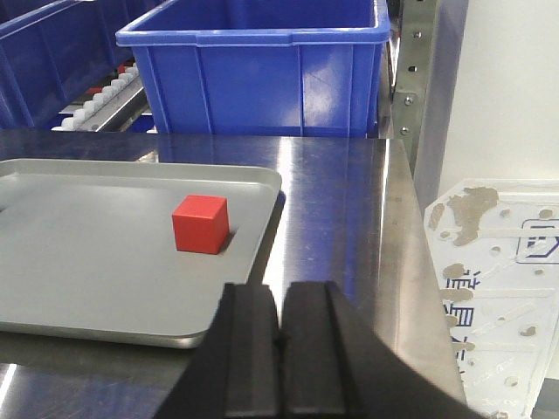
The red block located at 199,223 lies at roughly 34.1 centimeters from the camera.
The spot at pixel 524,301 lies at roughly 85.8 centimeters from the camera.
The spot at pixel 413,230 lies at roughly 37.6 centimeters from the camera.
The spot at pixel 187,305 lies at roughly 30.4 centimeters from the camera.
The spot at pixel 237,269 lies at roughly 33.5 centimeters from the camera.
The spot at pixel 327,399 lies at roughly 7.5 centimeters from the camera.
